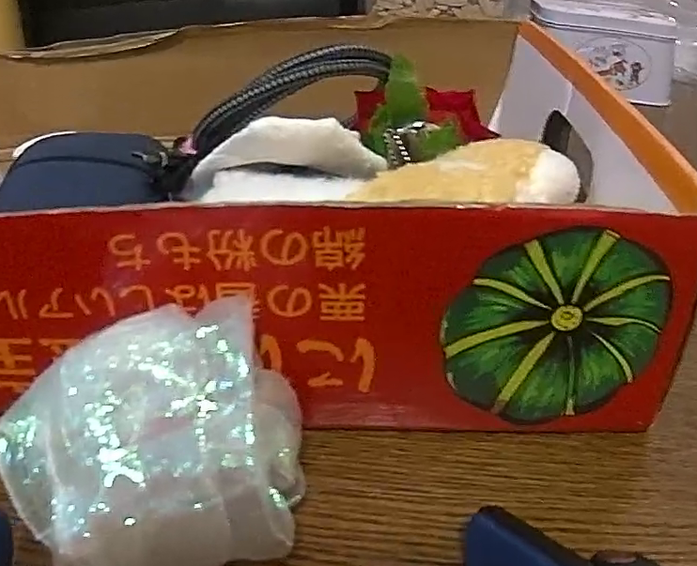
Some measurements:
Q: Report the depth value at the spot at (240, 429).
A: 12.5 cm
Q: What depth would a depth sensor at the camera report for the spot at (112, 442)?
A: 12.6 cm
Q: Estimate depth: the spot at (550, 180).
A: 21.3 cm
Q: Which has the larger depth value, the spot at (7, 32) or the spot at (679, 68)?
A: The spot at (679, 68)
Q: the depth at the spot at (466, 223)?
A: 15.1 cm
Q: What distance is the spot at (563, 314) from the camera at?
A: 16.5 cm
